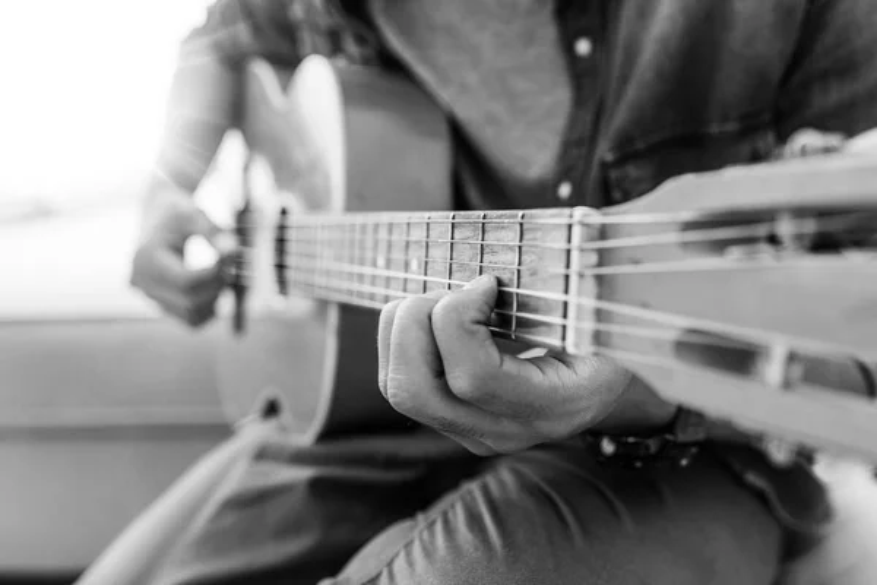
### Between the guitar body at column 323, row 177 and the fretboard at column 440, row 262, how far is it? Measure in cm.
approx. 29.9 cm

### What's the camera's distance to the fretboard? Measure in cm.
approx. 53.6 cm

### Estimate the camera's range to the guitar body. Measure in cm.
approx. 81.3 cm

